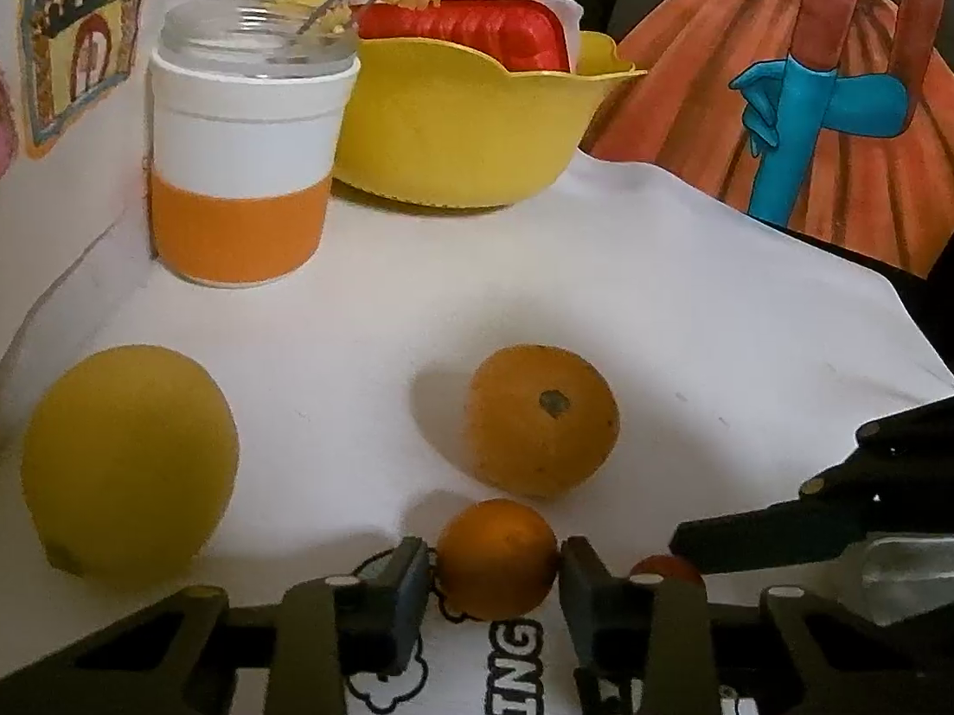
Looking at the tan-orange fruit located at x=541, y=411, how wide is it?
A: 7 centimetres
B: 2 centimetres
C: 3 centimetres
D: 5 centimetres
-> D
Distance from camera: which is greater, the tan-orange fruit located at x=541, y=411 or the tan round fruit located at x=129, y=459?
A: the tan round fruit
B: the tan-orange fruit
-> B
